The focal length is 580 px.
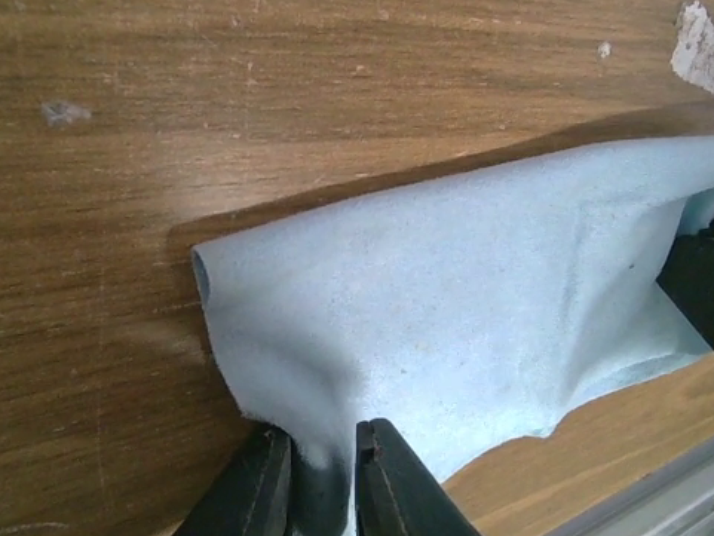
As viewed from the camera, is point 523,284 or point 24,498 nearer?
point 24,498

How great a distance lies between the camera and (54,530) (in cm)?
7.9

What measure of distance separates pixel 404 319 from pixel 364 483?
0.030 metres

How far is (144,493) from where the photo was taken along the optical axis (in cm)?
8.5

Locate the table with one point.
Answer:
(144, 21)

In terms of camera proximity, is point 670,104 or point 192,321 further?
point 670,104

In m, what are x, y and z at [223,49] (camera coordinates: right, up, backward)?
(-0.015, 0.025, -0.066)

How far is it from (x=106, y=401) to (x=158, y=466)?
0.015 meters

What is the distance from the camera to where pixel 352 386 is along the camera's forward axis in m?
0.095

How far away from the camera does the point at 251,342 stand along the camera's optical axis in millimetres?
83

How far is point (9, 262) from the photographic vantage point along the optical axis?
6.2 cm

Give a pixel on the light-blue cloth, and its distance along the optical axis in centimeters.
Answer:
[484, 290], 10.6 centimeters

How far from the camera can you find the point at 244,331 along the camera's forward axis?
82 millimetres

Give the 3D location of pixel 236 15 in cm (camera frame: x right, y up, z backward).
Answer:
(-1.4, 2.9, -6.5)

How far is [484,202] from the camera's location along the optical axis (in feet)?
0.315

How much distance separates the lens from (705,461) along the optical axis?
10.24 inches

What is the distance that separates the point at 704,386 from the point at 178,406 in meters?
0.184

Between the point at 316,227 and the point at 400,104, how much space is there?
0.070 feet
